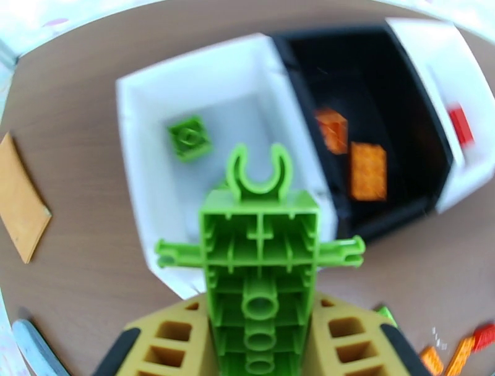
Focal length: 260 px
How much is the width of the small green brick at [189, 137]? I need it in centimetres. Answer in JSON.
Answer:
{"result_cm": 3.1}
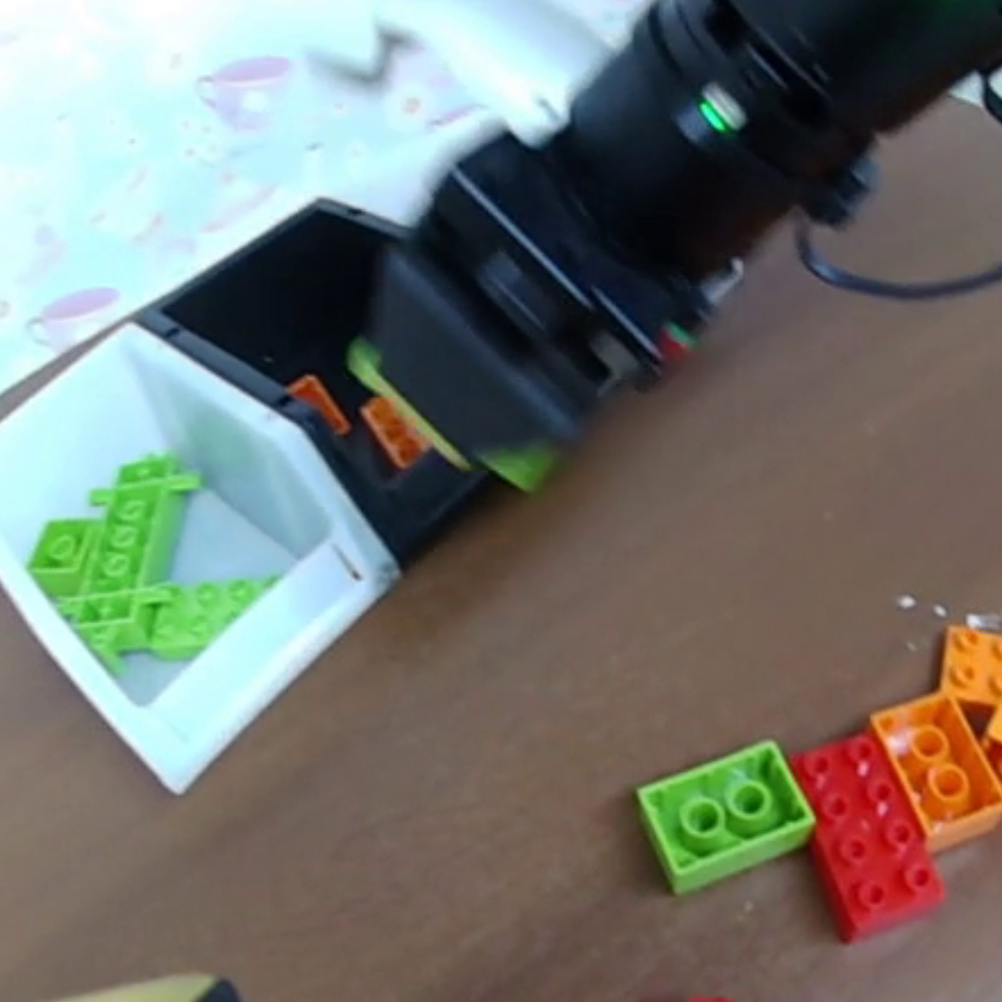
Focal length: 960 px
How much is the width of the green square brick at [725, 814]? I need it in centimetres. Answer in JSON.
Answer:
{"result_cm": 5.0}
